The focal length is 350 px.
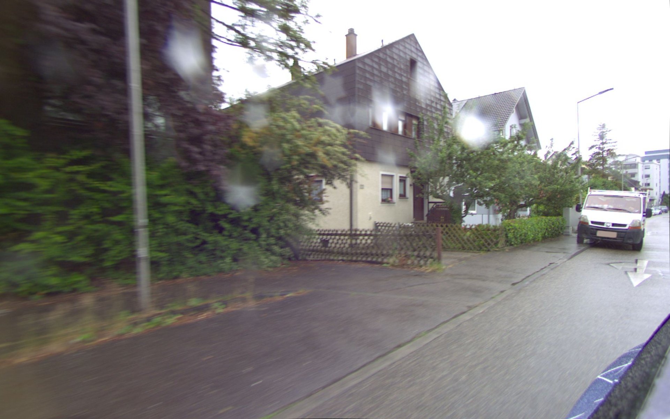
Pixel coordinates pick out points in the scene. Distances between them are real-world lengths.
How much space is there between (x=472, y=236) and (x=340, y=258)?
16.3ft

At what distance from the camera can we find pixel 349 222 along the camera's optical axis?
13.9 meters

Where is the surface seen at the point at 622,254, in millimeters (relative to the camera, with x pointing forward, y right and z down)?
(10948, 9235, 1496)

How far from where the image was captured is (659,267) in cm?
878

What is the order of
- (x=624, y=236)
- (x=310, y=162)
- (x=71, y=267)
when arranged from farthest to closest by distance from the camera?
(x=624, y=236), (x=310, y=162), (x=71, y=267)

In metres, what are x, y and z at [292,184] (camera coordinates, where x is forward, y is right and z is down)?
(8.80, -0.97, -0.50)

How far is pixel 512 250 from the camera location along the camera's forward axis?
10.8 metres

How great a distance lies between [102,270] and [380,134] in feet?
36.3

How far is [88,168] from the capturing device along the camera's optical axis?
5600 mm

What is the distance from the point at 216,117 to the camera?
532 centimetres

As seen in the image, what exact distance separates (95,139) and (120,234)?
167cm

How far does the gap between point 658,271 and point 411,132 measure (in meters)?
8.73

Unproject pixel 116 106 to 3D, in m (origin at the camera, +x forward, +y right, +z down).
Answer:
(4.63, -2.87, -1.27)

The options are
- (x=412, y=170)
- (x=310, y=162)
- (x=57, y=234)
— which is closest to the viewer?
(x=57, y=234)

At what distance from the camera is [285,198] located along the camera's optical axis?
812 centimetres

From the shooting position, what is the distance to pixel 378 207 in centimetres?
1458

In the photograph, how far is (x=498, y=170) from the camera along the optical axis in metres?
13.7

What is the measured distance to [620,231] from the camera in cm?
1260

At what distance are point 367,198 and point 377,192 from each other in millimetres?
706

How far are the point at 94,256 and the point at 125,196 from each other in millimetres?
1133

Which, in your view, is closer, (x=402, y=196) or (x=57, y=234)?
(x=57, y=234)

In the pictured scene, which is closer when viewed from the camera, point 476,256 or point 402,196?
point 476,256

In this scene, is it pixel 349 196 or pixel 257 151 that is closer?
pixel 257 151
